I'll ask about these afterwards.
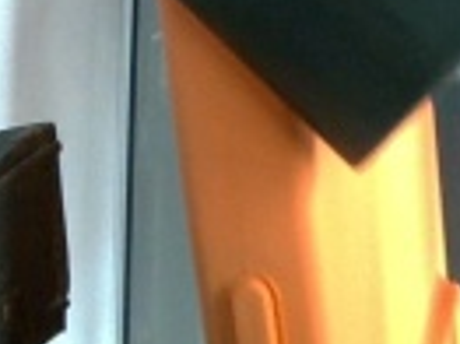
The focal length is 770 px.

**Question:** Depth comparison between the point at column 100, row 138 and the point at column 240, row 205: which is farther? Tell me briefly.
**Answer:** Probably the point at column 100, row 138.

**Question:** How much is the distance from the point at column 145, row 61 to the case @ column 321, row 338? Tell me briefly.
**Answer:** Best guess: 14.2 centimetres.

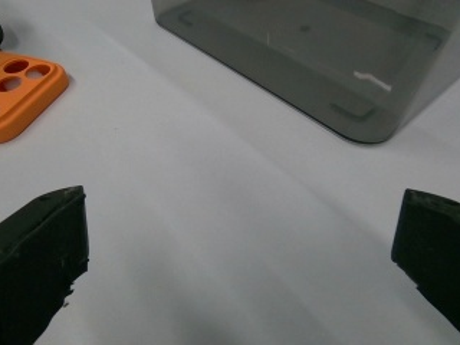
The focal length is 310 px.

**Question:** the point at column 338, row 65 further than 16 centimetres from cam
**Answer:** yes

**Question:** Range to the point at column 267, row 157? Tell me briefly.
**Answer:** The point at column 267, row 157 sits about 17.9 centimetres away.

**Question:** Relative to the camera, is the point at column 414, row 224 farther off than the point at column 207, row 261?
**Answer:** no

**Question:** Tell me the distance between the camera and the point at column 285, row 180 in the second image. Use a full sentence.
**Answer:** The camera is 16.9 centimetres from the point at column 285, row 180 in the second image.

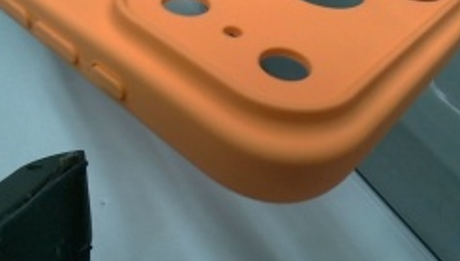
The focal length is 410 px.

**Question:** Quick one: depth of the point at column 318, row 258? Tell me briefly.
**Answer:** I'd estimate 14.2 centimetres.

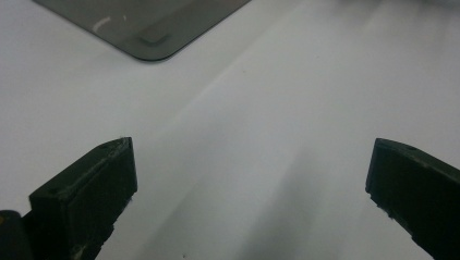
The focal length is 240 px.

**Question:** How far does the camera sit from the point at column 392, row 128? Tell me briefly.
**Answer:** It's roughly 17.1 centimetres from the lens.

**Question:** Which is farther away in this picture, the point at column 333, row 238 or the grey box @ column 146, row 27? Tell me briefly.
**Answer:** The grey box @ column 146, row 27 is deeper.

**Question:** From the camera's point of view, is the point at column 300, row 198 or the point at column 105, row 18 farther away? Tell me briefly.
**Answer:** That's the point at column 105, row 18.

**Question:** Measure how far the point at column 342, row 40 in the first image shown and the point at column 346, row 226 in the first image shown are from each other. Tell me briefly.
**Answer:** Just about 2.8 centimetres.

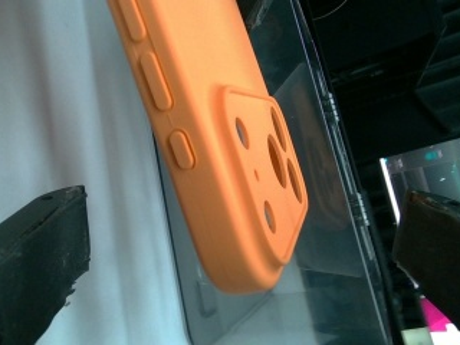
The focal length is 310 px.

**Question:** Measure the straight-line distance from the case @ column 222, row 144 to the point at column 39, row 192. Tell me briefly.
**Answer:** Around 8.1 centimetres.

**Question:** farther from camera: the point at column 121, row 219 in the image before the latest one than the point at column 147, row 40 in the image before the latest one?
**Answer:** no

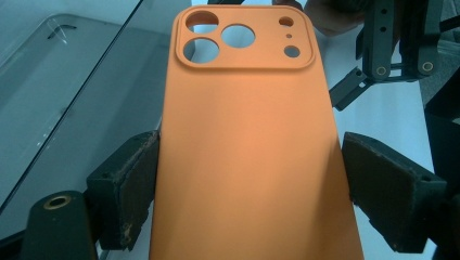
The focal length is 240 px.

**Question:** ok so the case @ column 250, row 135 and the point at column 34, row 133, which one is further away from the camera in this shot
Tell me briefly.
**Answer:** Farther: the point at column 34, row 133

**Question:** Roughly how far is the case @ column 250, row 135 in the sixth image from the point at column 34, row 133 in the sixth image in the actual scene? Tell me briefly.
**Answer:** Just about 19.2 centimetres.

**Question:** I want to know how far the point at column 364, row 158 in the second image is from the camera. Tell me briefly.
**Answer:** I'd estimate 17.9 centimetres.

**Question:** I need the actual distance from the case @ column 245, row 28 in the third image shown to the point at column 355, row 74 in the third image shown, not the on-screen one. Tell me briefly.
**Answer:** Straight line: 2.1 centimetres.

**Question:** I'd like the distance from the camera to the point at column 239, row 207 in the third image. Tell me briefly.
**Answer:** It's 15.2 centimetres away.

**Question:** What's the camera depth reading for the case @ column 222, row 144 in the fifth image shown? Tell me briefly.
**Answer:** That's 7.2 centimetres.

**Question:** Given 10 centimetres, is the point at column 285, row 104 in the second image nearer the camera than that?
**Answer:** no

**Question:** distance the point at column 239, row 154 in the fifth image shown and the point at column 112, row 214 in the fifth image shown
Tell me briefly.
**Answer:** About 9.4 centimetres.

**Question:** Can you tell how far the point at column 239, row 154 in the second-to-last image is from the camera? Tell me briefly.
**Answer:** I'd say 7.3 centimetres.

